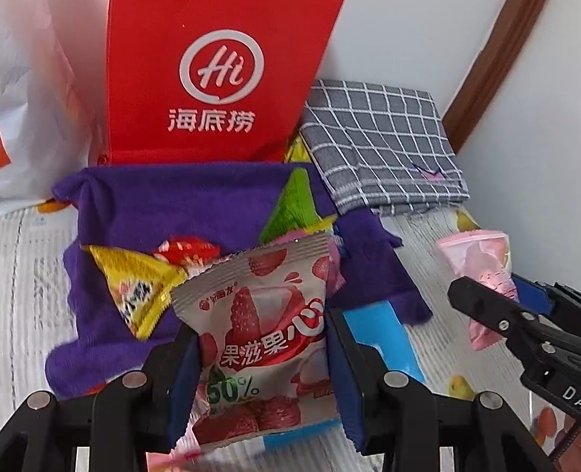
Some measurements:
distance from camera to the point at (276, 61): 30.9 centimeters
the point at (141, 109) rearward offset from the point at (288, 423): 18.8 centimeters
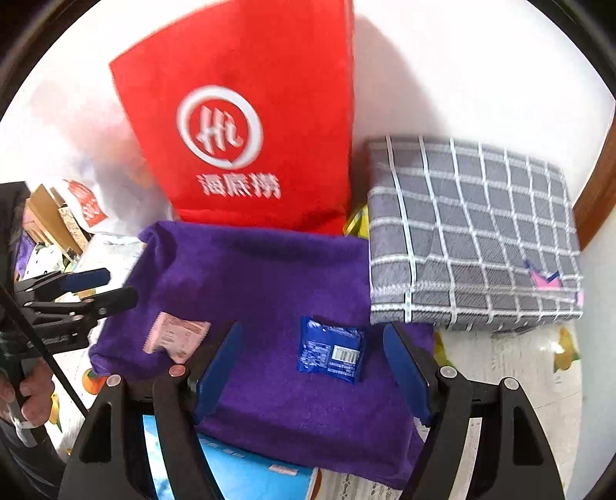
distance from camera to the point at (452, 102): 20.5 centimeters
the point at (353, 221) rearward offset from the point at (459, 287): 8.0 centimeters
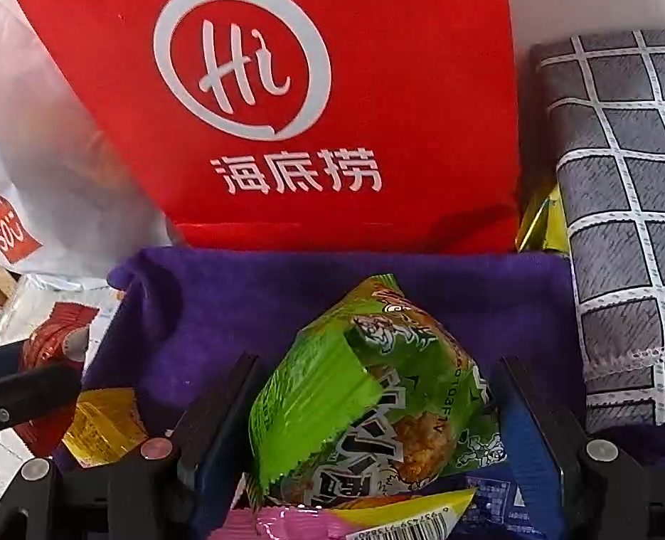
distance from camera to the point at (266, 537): 13.3 centimeters
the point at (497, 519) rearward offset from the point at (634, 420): 2.2 centimeters
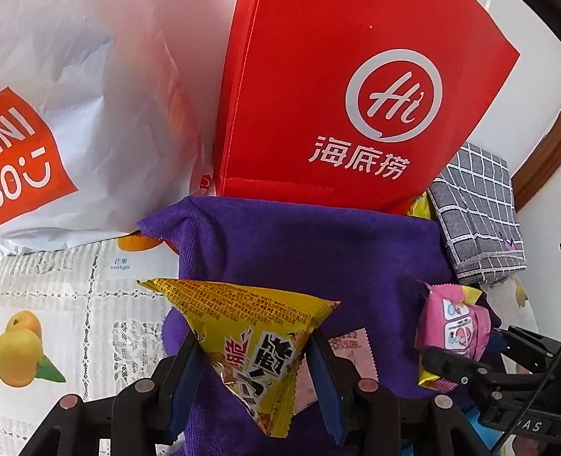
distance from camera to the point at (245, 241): 22.6 centimeters
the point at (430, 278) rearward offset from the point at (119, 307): 10.2 centimeters
